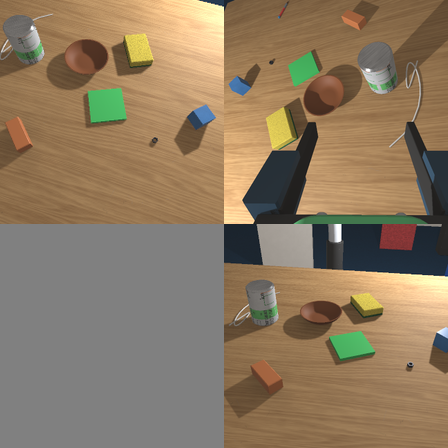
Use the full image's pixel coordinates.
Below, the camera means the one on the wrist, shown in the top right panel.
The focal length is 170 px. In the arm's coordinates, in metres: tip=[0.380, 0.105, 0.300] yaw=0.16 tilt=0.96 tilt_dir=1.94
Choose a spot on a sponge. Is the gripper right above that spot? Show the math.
Sponge: pixel (281, 128)
Spot straight below the gripper: (395, 159)
Gap right in the picture ≈ -0.296 m
Gap up in the picture ≈ 0.087 m
Picture right, in the arm's axes = (cos(yaw), sin(yaw)) = (cos(0.16), sin(0.16)) = (0.987, 0.159)
Picture up, in the arm's axes = (-sin(yaw), cos(yaw)) = (-0.159, 0.987)
Move = gap right × picture right + gap up × picture up = -0.296 × (0.987, 0.159) + 0.087 × (-0.159, 0.987) = (-0.306, 0.039) m
Target = tip + move = (0.380, 0.105) + (-0.306, 0.039) = (0.074, 0.144) m
Distance to move = √((-0.306)² + 0.039²) = 0.308 m
Lined up (within 0.02 m)? 0.308 ≥ 0.02, so no
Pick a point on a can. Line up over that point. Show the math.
Can: pixel (378, 67)
Spot straight below the gripper: (395, 159)
Gap right in the picture ≈ -0.008 m
Gap up in the picture ≈ 0.164 m
Picture right, in the arm's axes = (cos(yaw), sin(yaw)) = (cos(0.16), sin(0.16)) = (0.987, 0.159)
Picture up, in the arm's axes = (-sin(yaw), cos(yaw)) = (-0.159, 0.987)
Move = gap right × picture right + gap up × picture up = -0.008 × (0.987, 0.159) + 0.164 × (-0.159, 0.987) = (-0.034, 0.161) m
Target = tip + move = (0.380, 0.105) + (-0.034, 0.161) = (0.346, 0.266) m
Distance to move = √((-0.034)² + 0.161²) = 0.165 m
Lined up before the move (within 0.02 m)? 0.165 ≥ 0.02, so no
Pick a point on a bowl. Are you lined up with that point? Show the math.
Bowl: pixel (323, 95)
Spot straight below the gripper: (395, 159)
Gap right in the picture ≈ -0.188 m
Gap up in the picture ≈ 0.181 m
Picture right, in the arm's axes = (cos(yaw), sin(yaw)) = (cos(0.16), sin(0.16)) = (0.987, 0.159)
Picture up, in the arm's axes = (-sin(yaw), cos(yaw)) = (-0.159, 0.987)
Move = gap right × picture right + gap up × picture up = -0.188 × (0.987, 0.159) + 0.181 × (-0.159, 0.987) = (-0.214, 0.149) m
Target = tip + move = (0.380, 0.105) + (-0.214, 0.149) = (0.166, 0.254) m
Distance to move = √((-0.214)² + 0.149²) = 0.261 m
Lined up (within 0.02 m)? 0.261 ≥ 0.02, so no
